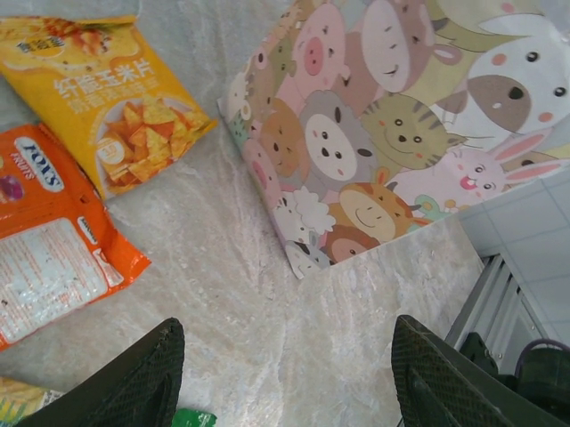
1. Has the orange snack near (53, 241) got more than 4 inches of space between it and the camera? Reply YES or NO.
YES.
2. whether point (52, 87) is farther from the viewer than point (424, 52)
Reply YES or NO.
YES.
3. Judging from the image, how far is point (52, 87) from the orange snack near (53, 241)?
4.6 inches.
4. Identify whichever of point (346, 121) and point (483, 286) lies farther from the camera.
Point (483, 286).
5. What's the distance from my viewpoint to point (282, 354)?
12.5 inches.
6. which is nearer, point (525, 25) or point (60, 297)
Point (525, 25).
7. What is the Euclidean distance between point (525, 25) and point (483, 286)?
20.6 inches.
